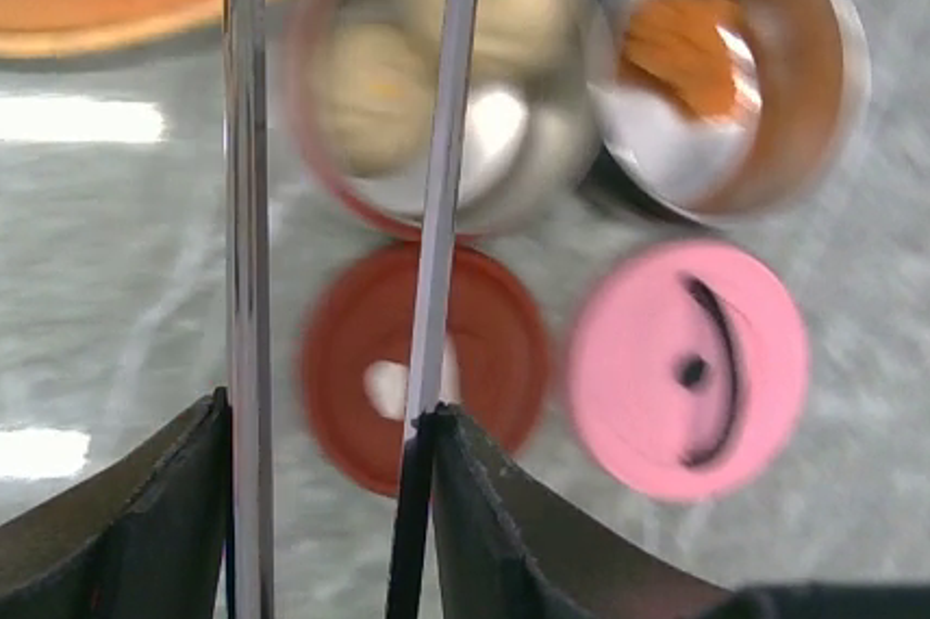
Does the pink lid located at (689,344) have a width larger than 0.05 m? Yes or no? Yes
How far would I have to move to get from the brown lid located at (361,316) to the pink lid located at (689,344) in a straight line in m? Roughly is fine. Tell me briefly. The brown lid located at (361,316) and the pink lid located at (689,344) are 0.16 m apart.
